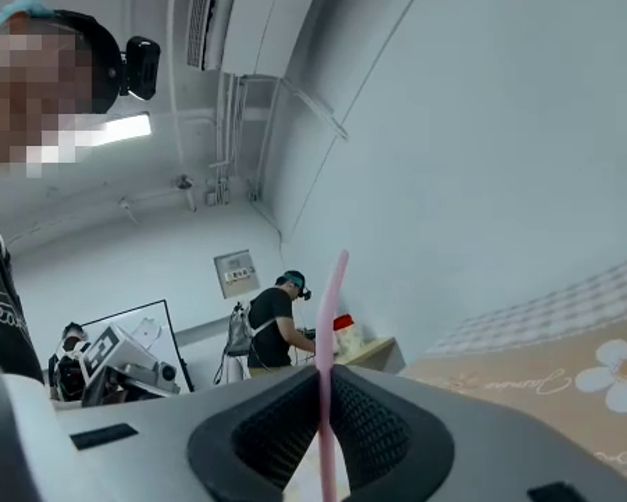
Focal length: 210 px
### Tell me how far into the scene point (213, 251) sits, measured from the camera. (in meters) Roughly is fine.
It's 2.6 m away.

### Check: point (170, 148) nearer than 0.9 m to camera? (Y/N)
N.

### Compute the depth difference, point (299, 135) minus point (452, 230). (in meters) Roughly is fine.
Approximately 1.0 m.

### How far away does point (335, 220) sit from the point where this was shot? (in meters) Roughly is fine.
Maybe 1.7 m.

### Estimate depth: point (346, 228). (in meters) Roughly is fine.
Somewhere near 1.5 m.

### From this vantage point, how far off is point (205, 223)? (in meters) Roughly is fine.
It's roughly 2.7 m from the lens.

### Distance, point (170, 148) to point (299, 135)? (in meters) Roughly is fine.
The distance is about 1.5 m.

